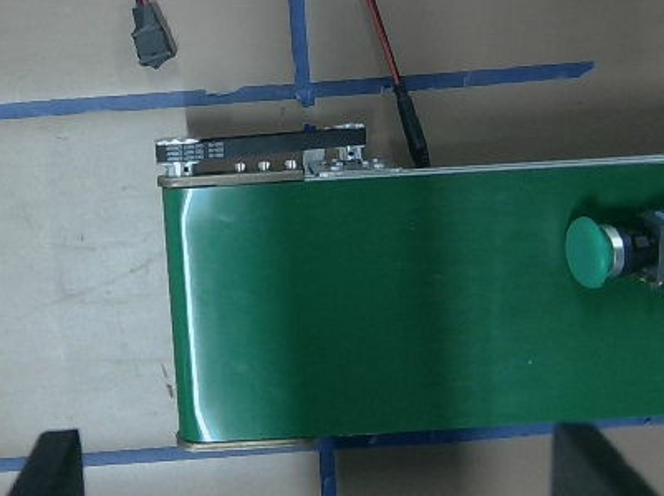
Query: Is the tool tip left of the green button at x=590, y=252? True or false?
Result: True
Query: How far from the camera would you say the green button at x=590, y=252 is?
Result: 0.415 m
